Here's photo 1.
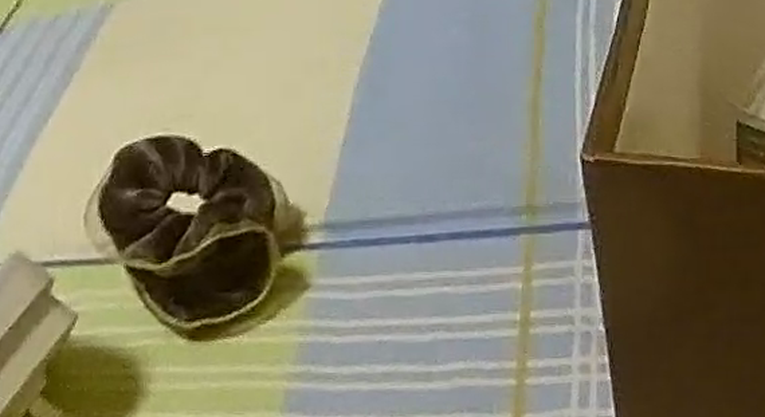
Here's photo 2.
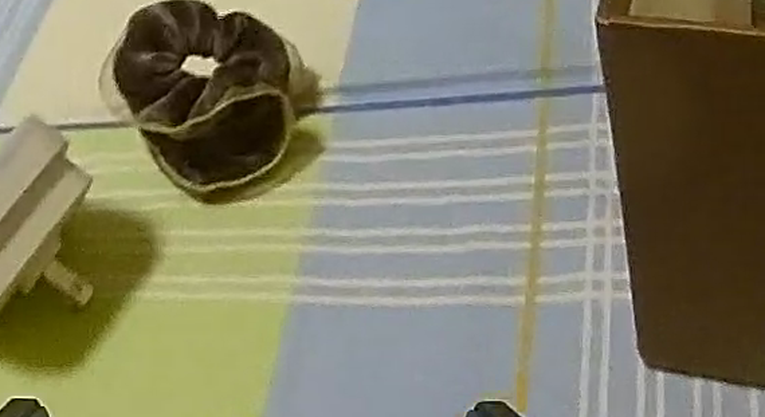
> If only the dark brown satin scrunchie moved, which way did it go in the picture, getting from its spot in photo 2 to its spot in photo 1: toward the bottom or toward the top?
Toward the bottom.
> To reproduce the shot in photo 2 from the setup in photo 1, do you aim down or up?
Down.
